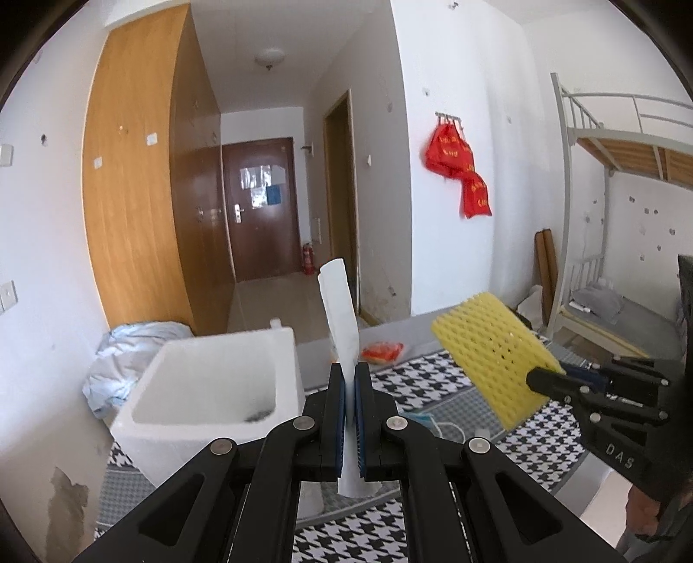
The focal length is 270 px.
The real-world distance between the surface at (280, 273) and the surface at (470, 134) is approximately 3.21 metres.
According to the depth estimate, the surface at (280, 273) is 3.91 metres from the camera.
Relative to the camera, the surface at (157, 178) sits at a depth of 0.98 metres.
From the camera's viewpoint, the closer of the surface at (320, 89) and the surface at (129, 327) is the surface at (129, 327).
